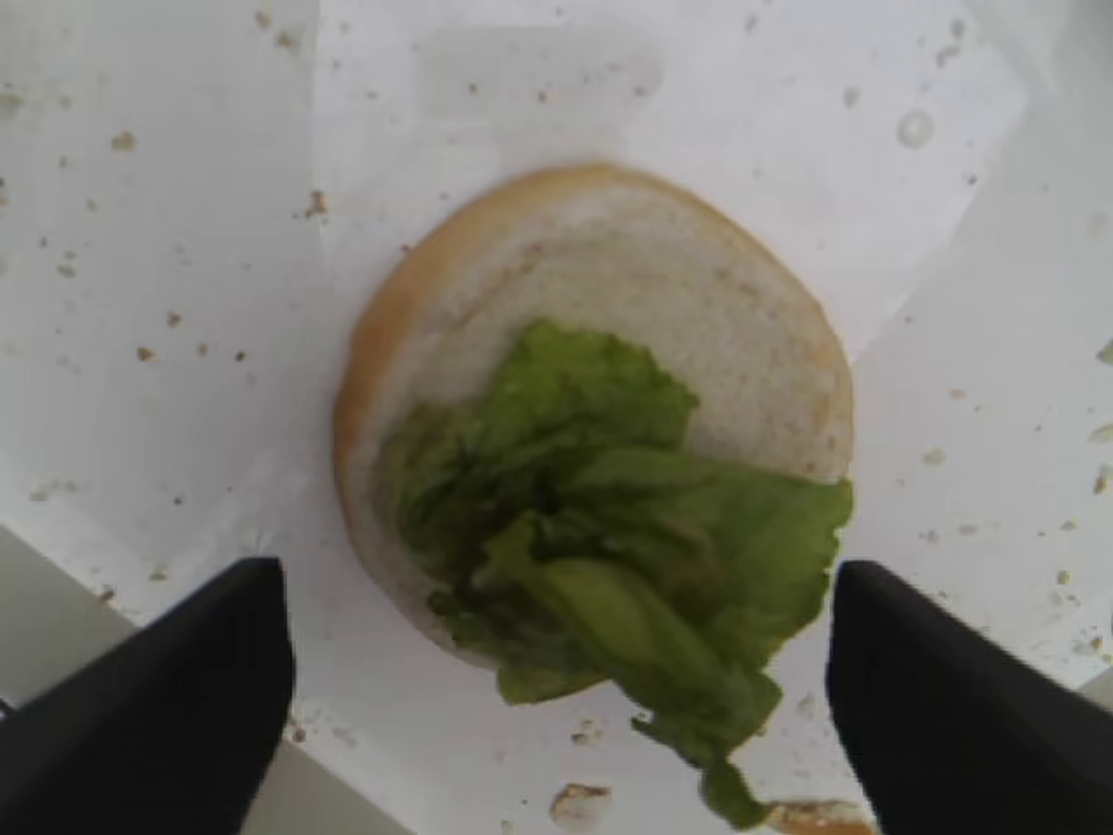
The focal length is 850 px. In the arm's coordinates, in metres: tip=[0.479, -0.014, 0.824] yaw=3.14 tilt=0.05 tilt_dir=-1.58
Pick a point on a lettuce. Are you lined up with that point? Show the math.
Lettuce: pixel (593, 552)
Going straight down, the gripper lands at: (559, 624)
Error right in the picture ≈ 0.005 m
Error up in the picture ≈ 0.007 m
Picture right, in the arm's axes = (cos(yaw), sin(yaw)) = (cos(3.14), sin(3.14)) = (-1.000, 0.002)
Picture up, in the arm's axes = (-sin(yaw), cos(yaw)) = (-0.002, -1.000)
Move = error right * picture right + error up * picture up = 0.005 * (-1.000, 0.002) + 0.007 * (-0.002, -1.000) = (-0.005, -0.007) m
Target = tip + move = (0.479, -0.014) + (-0.005, -0.007) = (0.474, -0.021) m
Distance to move = sqrt((-0.005)^2 + (-0.007)^2) = 0.009 m
Lined up (within 0.02 m)? 0.009 < 0.02, so yes
